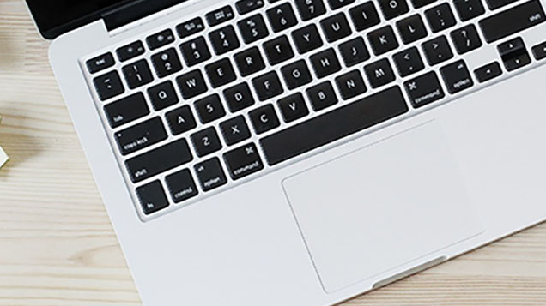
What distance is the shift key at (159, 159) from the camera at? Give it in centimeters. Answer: about 98.8 cm
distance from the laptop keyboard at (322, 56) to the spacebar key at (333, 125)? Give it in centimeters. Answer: about 4.4 cm
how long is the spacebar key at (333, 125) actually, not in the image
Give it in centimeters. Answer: about 9.3 cm
